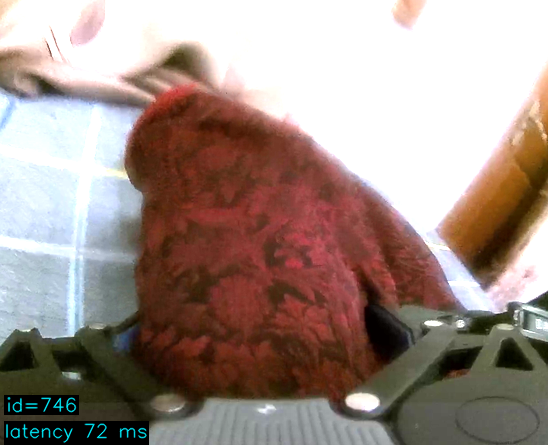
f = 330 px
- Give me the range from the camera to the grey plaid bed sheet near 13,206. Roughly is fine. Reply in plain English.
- Somewhere near 8 inches.
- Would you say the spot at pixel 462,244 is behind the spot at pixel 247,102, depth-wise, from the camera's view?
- yes
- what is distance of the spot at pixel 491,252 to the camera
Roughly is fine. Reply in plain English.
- 45 inches, roughly.
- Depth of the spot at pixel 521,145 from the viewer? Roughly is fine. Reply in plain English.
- About 33 inches.
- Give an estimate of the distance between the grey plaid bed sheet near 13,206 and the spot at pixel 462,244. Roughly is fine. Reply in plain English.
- Around 48 inches.
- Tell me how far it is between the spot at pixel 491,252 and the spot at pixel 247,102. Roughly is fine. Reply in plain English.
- It's about 46 inches.
